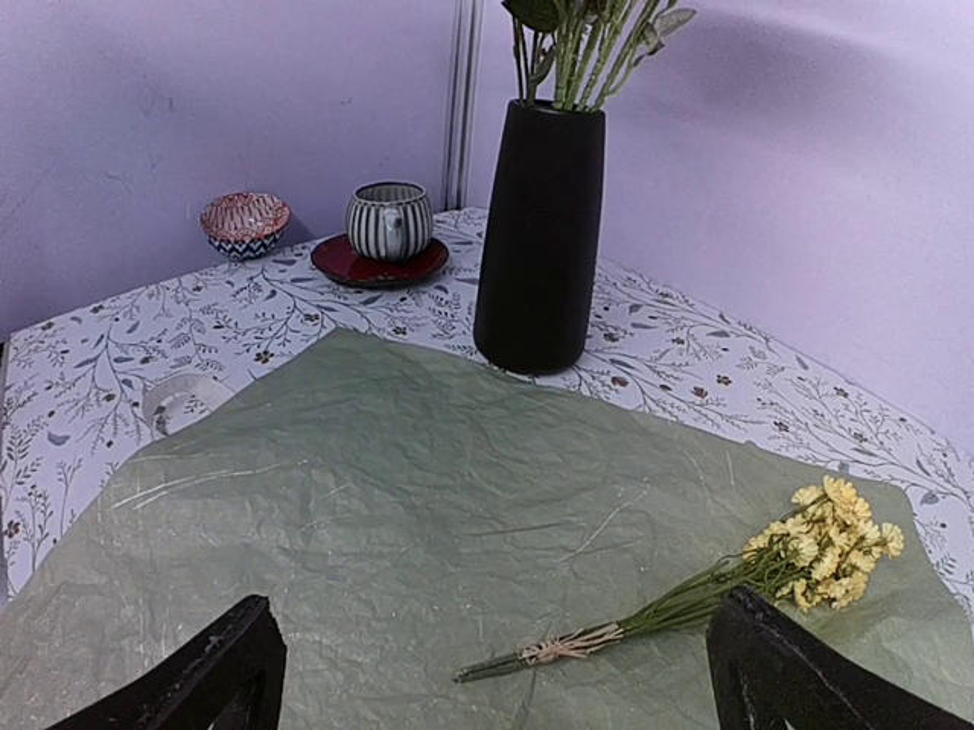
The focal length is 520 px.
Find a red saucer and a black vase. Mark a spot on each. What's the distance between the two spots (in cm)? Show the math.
Red saucer: at (337, 259), depth ≈ 56.8 cm
Black vase: at (545, 198), depth ≈ 35.2 cm
Offset in the image plane ≈ 21.4 cm
Depth offset = 56.8 - 35.2 = 21.6 cm
Straight-line distance = √(offset in the image plane² + depth offset²) = √(21.4² + 21.6²) = 30.4 cm
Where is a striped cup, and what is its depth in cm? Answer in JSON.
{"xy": [390, 216], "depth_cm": 51.2}
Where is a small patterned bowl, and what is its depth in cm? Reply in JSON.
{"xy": [245, 224], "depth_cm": 62.7}
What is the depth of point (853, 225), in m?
0.42
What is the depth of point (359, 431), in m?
0.34
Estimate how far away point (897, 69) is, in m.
0.33
